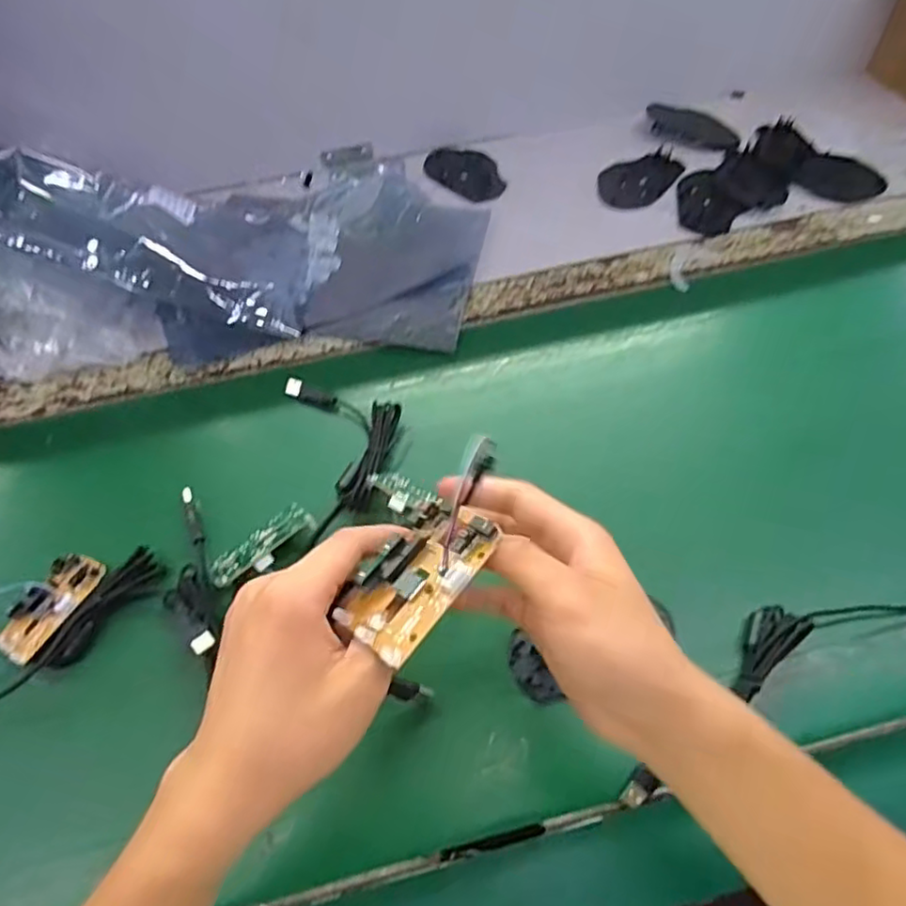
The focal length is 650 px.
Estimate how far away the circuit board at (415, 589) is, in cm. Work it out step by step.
Edge pixels: (471, 508), (361, 644)
Physical span ≈ 8.0 cm
Span in pixels = sqrt((471 - 361)^2 + (644 - 508)^2) = 175 px
Depth = focal length * physical span / span in pixels = 650 * 8.0 / 175 = 29.7 cm
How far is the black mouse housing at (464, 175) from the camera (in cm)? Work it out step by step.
Edge pixels: (430, 151), (503, 193)
Physical span ≈ 9.5 cm
Span in pixels = sqrt((503 - 430)^2 + (193 - 151)^2) = 84 px
Depth = focal length * physical span / span in pixels = 650 * 9.5 / 84 = 73.5 cm
